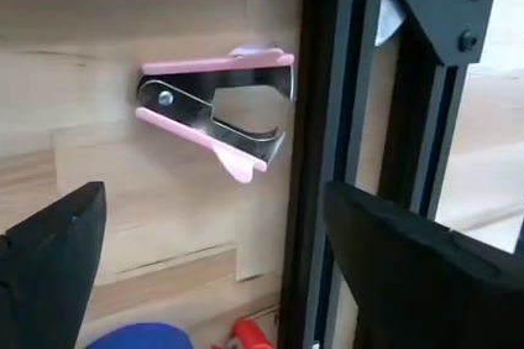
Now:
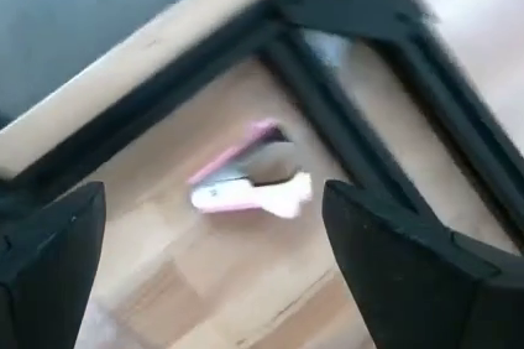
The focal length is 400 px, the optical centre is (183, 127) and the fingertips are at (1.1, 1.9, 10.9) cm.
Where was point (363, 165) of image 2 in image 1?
[332, 164]
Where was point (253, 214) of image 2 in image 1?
[197, 151]
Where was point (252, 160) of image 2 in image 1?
[230, 89]
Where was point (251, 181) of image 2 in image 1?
[214, 112]
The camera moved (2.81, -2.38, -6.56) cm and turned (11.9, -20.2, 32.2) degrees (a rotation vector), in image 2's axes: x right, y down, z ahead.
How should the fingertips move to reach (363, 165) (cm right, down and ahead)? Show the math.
In image 1: (332, 164)
Lens distortion: small
With the camera's turn undone = (332, 164) rotated by (-11.9, 20.2, -32.2) degrees = (546, 110)
Shift in x = 546 - 363 = 183 px
Pixels from centre = 546 - 183 = 363 px
Depth = (focal length * move right - pixels from centre * move ahead) / shift = (400 * 2.81 - 363 * (-6.56)) / 183 = (1124 - (-2381.28)) / 183 = 3505.28 / 183 = 19.2 cm
Right of the camera = (x - centre x) * depth / focal length = (363 - 183) * 19.2 / 400 = 8.6 cm
Down from the camera = (y - centre y) * depth / focal length = (165 - 127) * 19.2 / 400 = 1.8 cm
From the fingertips = (right, down, depth) - fingertips = (8.6, 1.8, 19.2) - (1.1, 1.9, 10.9) = (7.5, -0.1, 8.3) cm
Between the fingers? no
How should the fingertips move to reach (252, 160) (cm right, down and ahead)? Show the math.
In image 1: (230, 89)
Lens distortion: small
With the camera's turn undone = (230, 89) rotated by (-11.9, 20.2, -32.2) degrees = (370, 106)
Shift in x = 370 - 252 = 118 px
Pixels from centre = 370 - 183 = 187 px
Depth = (focal length * move right - pixels from centre * move ahead) / shift = (400 * 2.81 - 187 * (-6.56)) / 118 = (1124 - (-1226.72)) / 118 = 2350.72 / 118 = 19.9 cm
Right of the camera = (x - centre x) * depth / focal length = (252 - 183) * 19.9 / 400 = 3.4 cm
Down from the camera = (y - centre y) * depth / focal length = (160 - 127) * 19.9 / 400 = 1.6 cm
From the fingertips = (right, down, depth) - fingertips = (3.4, 1.6, 19.9) - (1.1, 1.9, 10.9) = (2.3, -0.3, 9.0) cm
Between the fingers? no
